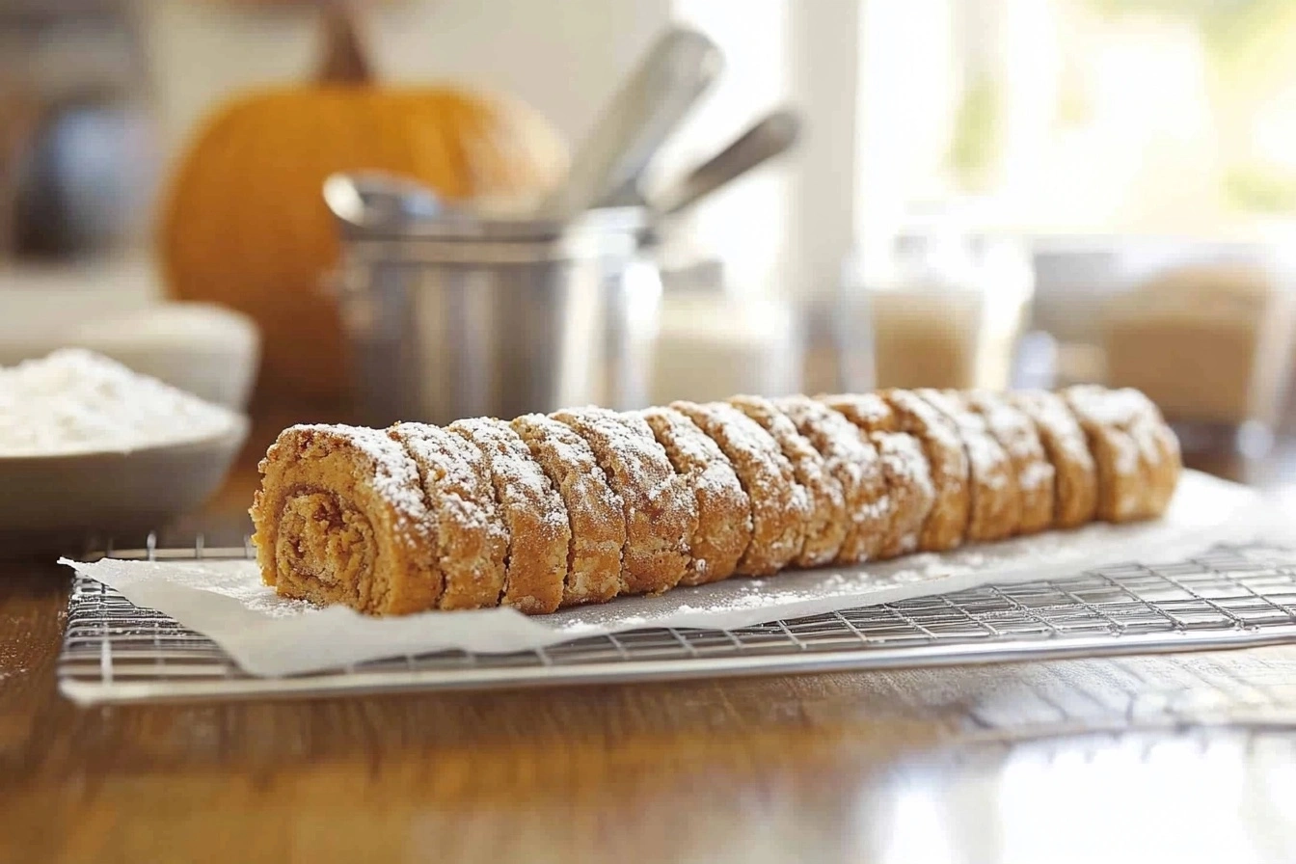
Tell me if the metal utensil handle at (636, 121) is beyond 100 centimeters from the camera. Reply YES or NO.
NO
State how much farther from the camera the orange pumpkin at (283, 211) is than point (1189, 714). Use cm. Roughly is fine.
46 centimeters
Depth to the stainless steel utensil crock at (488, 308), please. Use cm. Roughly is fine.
87 centimeters
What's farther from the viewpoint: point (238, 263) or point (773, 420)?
Point (238, 263)
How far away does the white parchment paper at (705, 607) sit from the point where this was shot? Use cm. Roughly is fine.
63 centimeters
